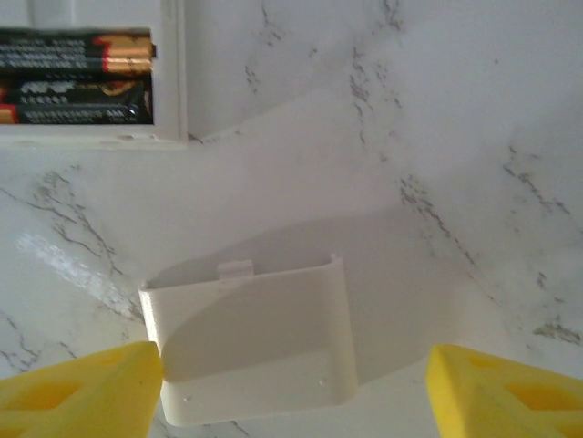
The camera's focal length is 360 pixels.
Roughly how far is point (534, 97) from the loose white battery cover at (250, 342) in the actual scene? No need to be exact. 0.10 metres
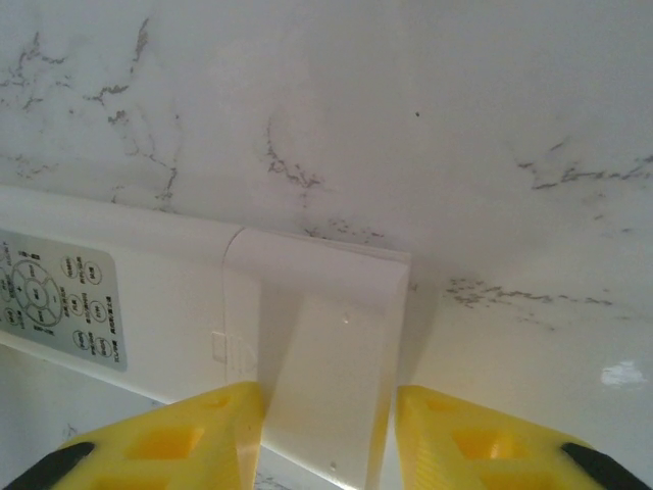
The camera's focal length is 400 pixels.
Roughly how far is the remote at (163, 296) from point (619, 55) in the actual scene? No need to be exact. 0.10 metres
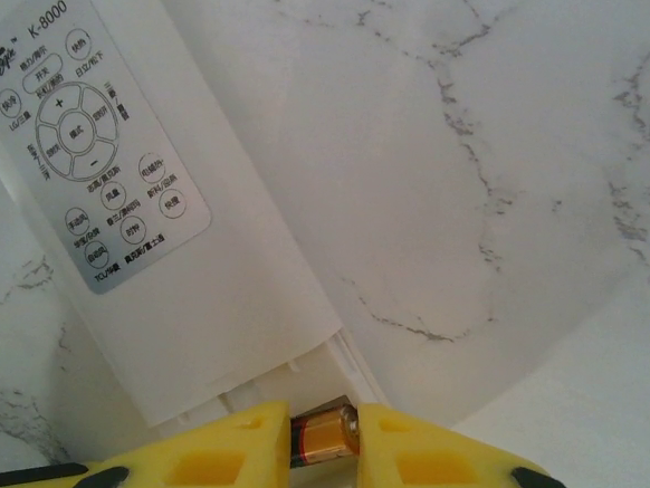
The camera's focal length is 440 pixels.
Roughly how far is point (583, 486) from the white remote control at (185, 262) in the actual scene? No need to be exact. 0.10 metres
